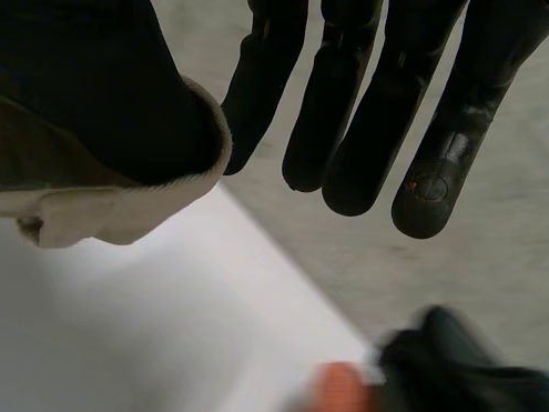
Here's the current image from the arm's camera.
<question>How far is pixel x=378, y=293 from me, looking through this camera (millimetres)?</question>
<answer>532 mm</answer>
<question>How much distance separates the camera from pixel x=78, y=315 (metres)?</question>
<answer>0.225 m</answer>
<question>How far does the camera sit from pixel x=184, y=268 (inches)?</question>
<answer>13.4 in</answer>
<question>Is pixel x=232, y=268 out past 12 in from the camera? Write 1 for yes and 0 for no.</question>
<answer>1</answer>
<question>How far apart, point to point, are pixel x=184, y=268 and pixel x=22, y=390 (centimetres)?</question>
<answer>17.0 cm</answer>
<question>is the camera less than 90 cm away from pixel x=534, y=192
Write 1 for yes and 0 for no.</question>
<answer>1</answer>
